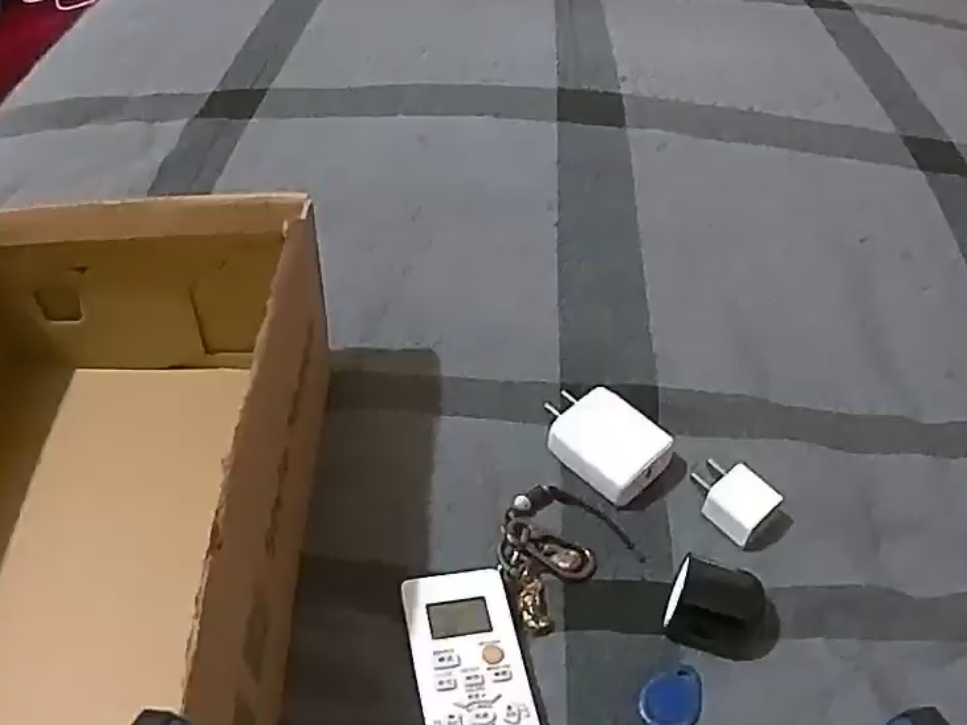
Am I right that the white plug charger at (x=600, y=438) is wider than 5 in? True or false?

False

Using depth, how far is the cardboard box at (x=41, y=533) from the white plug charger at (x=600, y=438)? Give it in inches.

11.6 in

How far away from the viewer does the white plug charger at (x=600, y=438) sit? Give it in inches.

15.8 in

